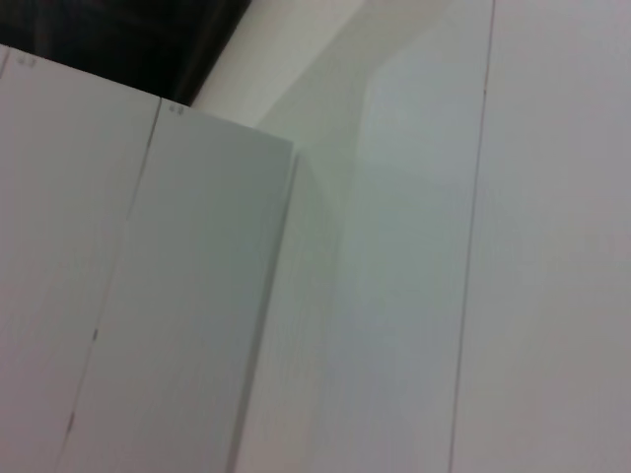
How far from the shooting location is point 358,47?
129.1 cm

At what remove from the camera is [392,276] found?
2.996ft

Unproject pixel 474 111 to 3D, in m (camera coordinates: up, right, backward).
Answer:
(0.178, 0.213, -0.836)

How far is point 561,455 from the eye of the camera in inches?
22.45

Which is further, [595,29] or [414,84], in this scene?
[414,84]

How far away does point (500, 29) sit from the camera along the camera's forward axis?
2.730 ft

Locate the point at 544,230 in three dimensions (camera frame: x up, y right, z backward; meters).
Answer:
(0.010, 0.246, -0.664)

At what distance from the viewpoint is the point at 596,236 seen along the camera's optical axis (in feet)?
1.970

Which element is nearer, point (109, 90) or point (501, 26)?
point (501, 26)

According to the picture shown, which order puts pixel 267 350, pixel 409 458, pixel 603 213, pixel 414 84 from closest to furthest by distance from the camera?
pixel 603 213
pixel 409 458
pixel 414 84
pixel 267 350

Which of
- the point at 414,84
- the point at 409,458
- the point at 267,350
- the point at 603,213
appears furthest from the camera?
the point at 267,350

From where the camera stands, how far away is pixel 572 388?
579 millimetres

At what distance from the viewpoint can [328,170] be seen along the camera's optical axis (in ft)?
4.217

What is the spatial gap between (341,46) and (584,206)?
2.918 feet

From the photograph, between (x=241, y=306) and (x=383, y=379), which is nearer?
(x=383, y=379)

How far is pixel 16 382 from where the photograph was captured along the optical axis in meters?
1.203

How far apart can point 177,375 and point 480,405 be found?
809 mm

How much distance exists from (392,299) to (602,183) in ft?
1.205

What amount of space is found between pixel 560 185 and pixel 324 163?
0.711m

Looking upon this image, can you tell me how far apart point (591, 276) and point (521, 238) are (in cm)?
11.1

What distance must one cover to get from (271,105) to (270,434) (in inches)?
39.15

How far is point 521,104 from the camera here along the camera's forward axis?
2.474ft

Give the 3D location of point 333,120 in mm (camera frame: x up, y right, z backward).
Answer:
(264, 26, -1327)
